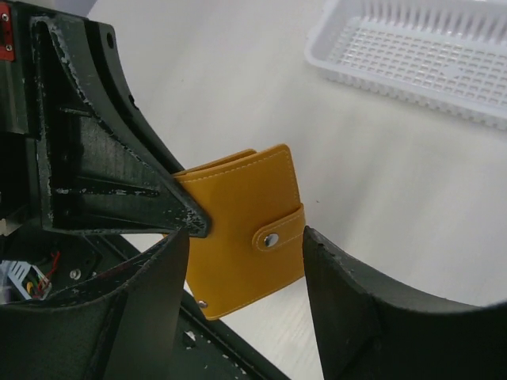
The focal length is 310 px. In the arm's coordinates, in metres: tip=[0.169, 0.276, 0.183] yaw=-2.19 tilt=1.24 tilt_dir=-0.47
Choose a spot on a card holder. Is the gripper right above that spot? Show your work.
Card holder: pixel (249, 257)
Where the gripper would land: (272, 248)
Gap right in the picture ~ -0.015 m
Gap up in the picture ~ -0.005 m
Picture right, in the arm's axes = (cos(yaw), sin(yaw)) = (cos(-2.19), sin(-2.19)) = (-0.580, -0.814)
Picture up, in the arm's axes = (-sin(yaw), cos(yaw)) = (0.814, -0.580)
Move = gap right * picture right + gap up * picture up = -0.015 * (-0.580, -0.814) + (-0.005) * (0.814, -0.580) = (0.005, 0.015) m
New position = tip + move = (0.169, 0.276) + (0.005, 0.015) = (0.174, 0.291) m
Length of the move = sqrt(0.005**2 + 0.015**2) = 0.016 m
Lined up (within 0.02 m)? 0.016 < 0.02, so yes
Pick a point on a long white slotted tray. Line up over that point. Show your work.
Long white slotted tray: pixel (430, 53)
Where the gripper would land: (272, 248)
Gap right in the picture ~ 0.132 m
Gap up in the picture ~ 0.202 m
Picture right, in the arm's axes = (cos(yaw), sin(yaw)) = (cos(-2.19), sin(-2.19)) = (-0.580, -0.814)
Picture up, in the arm's axes = (-sin(yaw), cos(yaw)) = (0.814, -0.580)
Move = gap right * picture right + gap up * picture up = 0.132 * (-0.580, -0.814) + 0.202 * (0.814, -0.580) = (0.088, -0.225) m
New position = tip + move = (0.169, 0.276) + (0.088, -0.225) = (0.257, 0.051) m
Length of the move = sqrt(0.088**2 + (-0.225)**2) = 0.242 m
Lined up before moving (within 0.02 m)? 0.242 >= 0.02, so no
